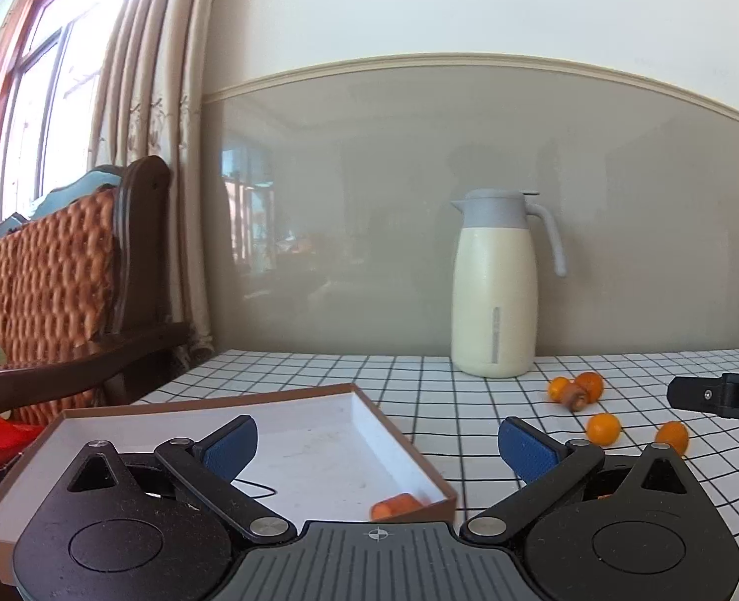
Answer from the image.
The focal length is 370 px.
* **Distance (the surface at 276,30, the surface at 477,426):** 87.0 centimeters.
* **camera-to-surface at 477,426 distance:** 37.5 centimeters.
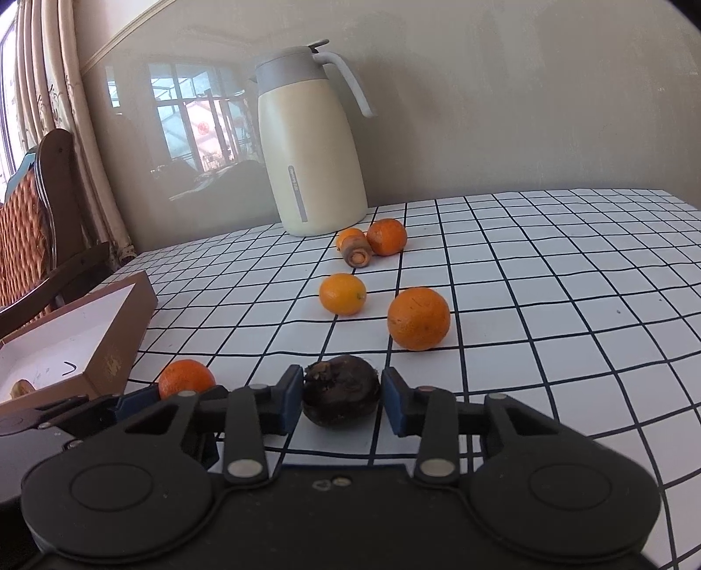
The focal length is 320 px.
* **Distance (the surface at 557,330, the surface at 350,249):** 20.6 centimeters.
* **camera-to-surface at 414,111 distance:** 45.6 centimeters.
